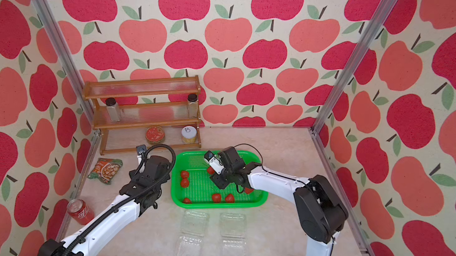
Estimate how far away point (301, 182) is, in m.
0.55
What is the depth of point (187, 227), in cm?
89.0
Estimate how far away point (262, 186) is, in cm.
65.3
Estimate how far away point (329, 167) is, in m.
1.13
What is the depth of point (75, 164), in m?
1.06
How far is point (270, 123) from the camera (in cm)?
125.2
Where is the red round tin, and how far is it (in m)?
(154, 135), 1.140 m
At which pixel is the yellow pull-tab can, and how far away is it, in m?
(189, 133), 1.125 m
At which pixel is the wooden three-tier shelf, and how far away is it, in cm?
(146, 114), 118.4 cm
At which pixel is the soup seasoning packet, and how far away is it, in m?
(105, 169), 1.042 m
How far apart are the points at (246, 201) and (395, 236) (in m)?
0.50
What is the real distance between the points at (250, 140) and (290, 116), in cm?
25.8
